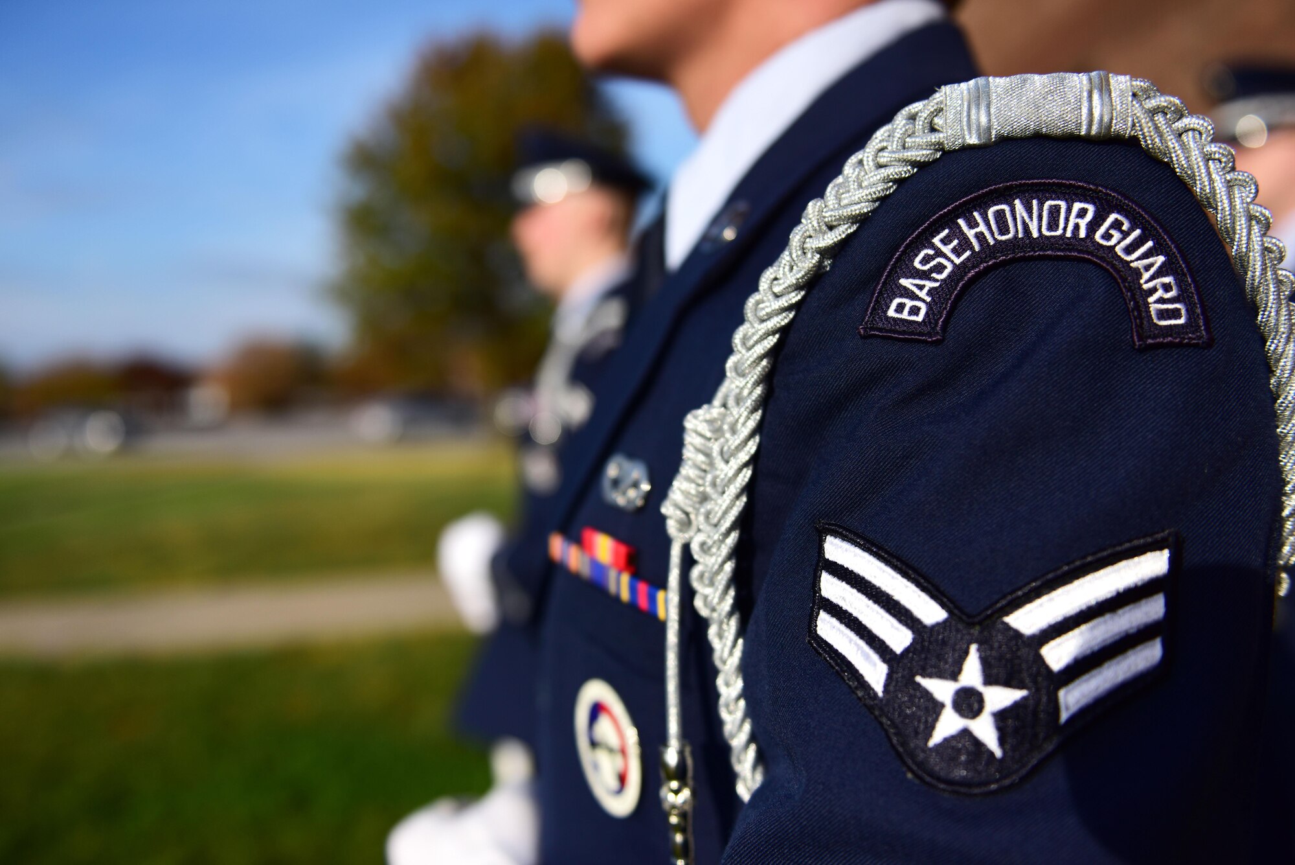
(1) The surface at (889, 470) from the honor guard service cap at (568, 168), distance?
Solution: The segment joining the surface at (889, 470) and the honor guard service cap at (568, 168) has a length of 2116 mm.
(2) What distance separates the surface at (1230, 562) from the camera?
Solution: The surface at (1230, 562) is at a depth of 781 mm.
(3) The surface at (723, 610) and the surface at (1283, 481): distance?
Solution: The actual distance between the surface at (723, 610) and the surface at (1283, 481) is close to 355 mm.
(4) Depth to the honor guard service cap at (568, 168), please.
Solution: The honor guard service cap at (568, 168) appears at a camera distance of 2810 mm.
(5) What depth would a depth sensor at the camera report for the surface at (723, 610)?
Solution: Measured from the camera, the surface at (723, 610) is 881 mm away.
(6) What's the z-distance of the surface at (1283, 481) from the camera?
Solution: The estimated depth of the surface at (1283, 481) from the camera is 806 mm.
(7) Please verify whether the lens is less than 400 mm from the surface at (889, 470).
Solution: nope
